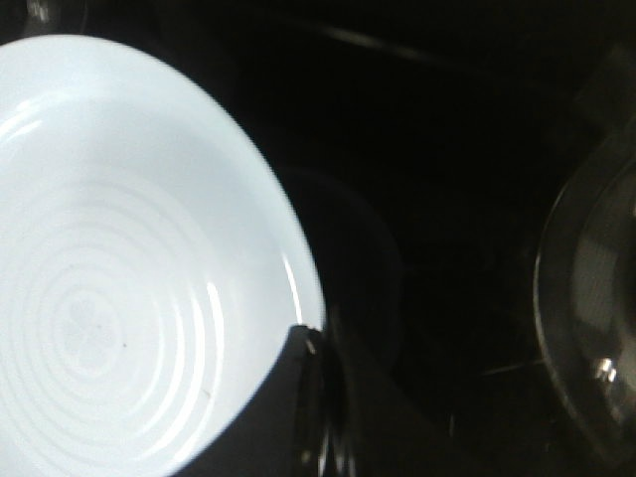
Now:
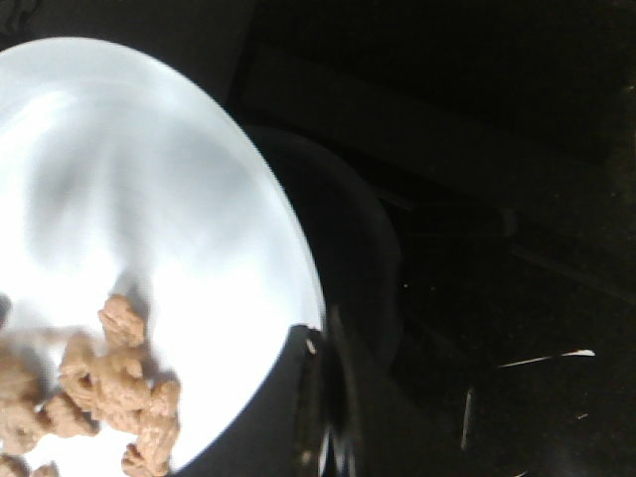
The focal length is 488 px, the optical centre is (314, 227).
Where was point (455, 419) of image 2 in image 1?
out of view
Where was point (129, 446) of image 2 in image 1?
out of view
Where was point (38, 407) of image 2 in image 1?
out of view
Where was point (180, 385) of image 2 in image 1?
out of view
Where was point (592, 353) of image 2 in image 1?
out of view
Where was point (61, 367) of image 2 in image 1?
out of view
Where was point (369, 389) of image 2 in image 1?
on the gripper
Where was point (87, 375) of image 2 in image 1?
out of view
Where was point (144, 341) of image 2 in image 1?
out of view
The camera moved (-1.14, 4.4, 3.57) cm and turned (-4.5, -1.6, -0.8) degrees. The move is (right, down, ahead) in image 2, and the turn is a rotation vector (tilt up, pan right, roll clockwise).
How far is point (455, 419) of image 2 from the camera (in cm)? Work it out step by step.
Same point in image 1: out of view, so can't triangulate
Depth ≈ 18.0 cm
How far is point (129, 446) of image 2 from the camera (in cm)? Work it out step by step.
Same point in image 1: out of view, so can't triangulate
Depth ≈ 15.6 cm
